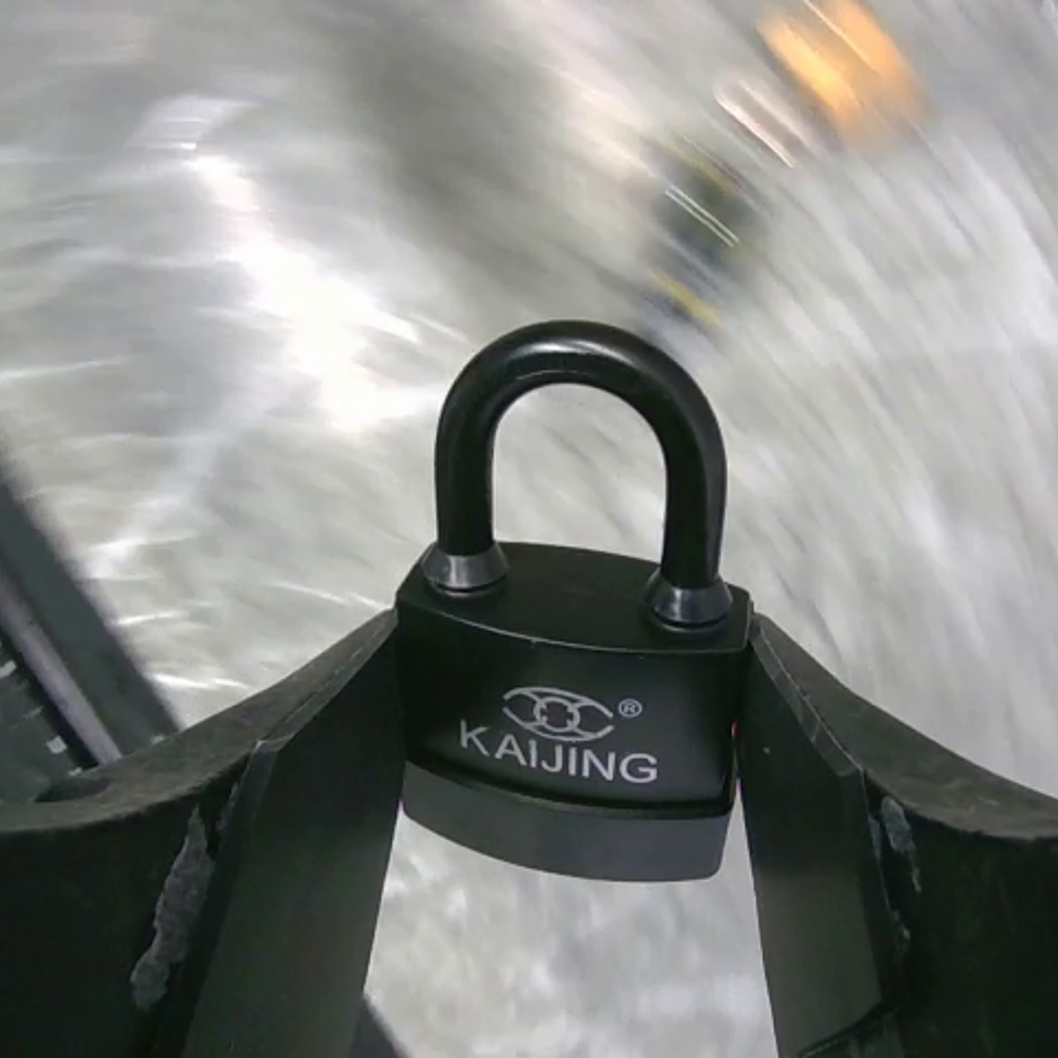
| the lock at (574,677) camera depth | 0.12 m. |
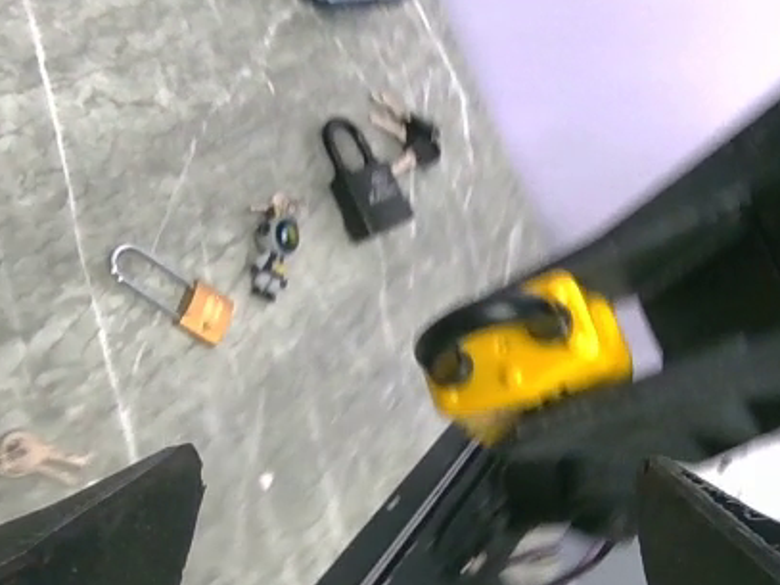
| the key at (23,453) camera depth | 0.34 m. |
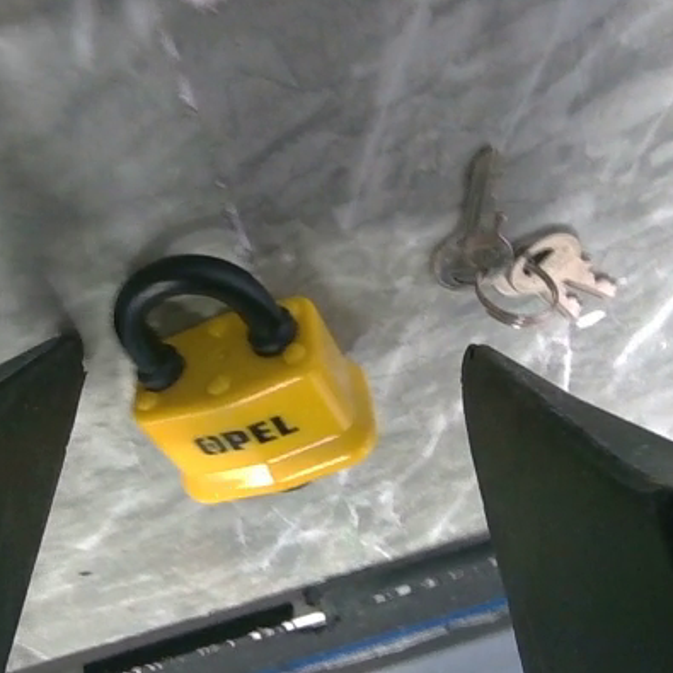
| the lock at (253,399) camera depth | 0.14 m. |
